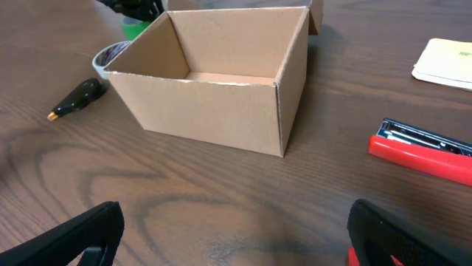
With the gripper as reference, the red stapler sits to the right.
Seen from the hand camera, aiming at the box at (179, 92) calls for a shift up.
Lining my fingers up with the box takes a sideways move of 2.0 in left.
